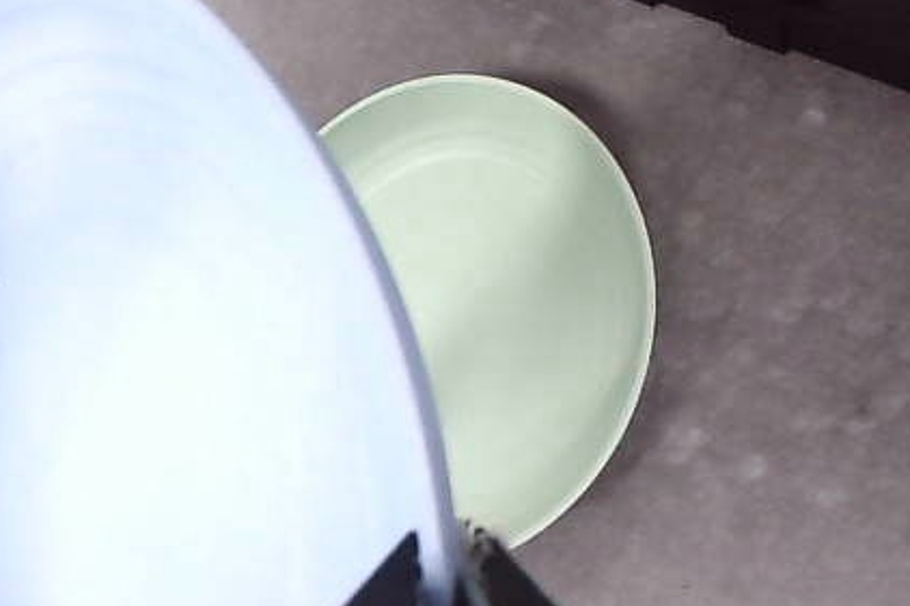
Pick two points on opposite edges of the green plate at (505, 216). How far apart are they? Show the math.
Physical size ~ 17.4 cm
Opposite edges: (446, 77), (591, 479)
Size in the image = sqrt((591 - 446)**2 + (479 - 77)**2) = 427 px
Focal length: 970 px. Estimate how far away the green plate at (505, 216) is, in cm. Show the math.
Depth = focal length * physical size / size in the image = 970 * 17.4 / 427 = 39.5 cm
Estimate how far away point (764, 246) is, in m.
0.354
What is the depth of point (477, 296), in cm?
40.9
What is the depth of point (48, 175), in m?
0.187
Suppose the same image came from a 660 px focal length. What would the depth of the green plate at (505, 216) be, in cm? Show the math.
Depth = focal length * physical size / size in the image = 660 * 17.4 / 427 = 26.9 cm
